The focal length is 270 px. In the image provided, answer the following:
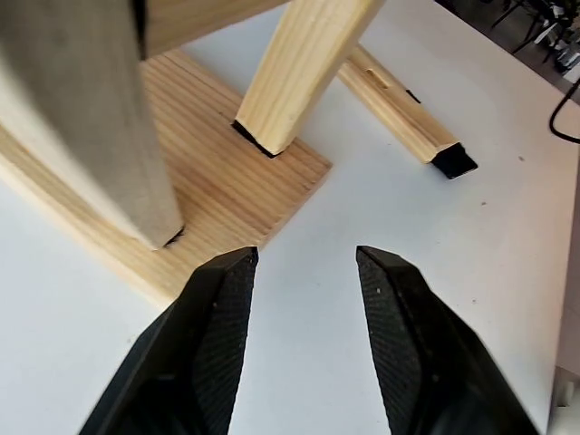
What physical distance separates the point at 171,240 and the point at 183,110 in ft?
0.334

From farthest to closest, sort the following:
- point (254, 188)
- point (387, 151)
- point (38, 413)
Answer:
1. point (387, 151)
2. point (254, 188)
3. point (38, 413)

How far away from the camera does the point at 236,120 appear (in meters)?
0.195

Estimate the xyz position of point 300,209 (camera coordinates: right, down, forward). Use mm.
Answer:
(2, -18, 198)

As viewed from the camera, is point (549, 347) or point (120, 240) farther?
point (549, 347)

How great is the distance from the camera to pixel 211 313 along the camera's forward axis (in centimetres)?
6.1

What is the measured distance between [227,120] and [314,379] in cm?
18.0

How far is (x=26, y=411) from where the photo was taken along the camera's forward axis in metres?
0.114

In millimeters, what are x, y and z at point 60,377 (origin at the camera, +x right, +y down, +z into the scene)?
(-109, 65, 124)

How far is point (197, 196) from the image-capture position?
0.546ft

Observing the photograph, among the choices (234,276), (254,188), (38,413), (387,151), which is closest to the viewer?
(234,276)

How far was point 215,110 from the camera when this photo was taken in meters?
0.201

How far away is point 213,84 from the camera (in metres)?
0.212

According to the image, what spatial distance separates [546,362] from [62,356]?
31.9 cm

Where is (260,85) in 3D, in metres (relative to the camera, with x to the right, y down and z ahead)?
(-0.022, -0.086, 0.159)

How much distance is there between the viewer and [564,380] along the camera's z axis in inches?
7.90

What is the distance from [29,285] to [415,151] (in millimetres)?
307

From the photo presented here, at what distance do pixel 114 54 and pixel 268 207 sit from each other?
0.400ft

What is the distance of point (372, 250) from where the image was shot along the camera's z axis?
0.305ft

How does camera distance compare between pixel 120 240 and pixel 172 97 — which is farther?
pixel 172 97

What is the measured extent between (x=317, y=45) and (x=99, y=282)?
0.163 m

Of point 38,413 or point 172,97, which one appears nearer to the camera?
point 38,413

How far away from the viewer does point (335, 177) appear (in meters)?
0.227
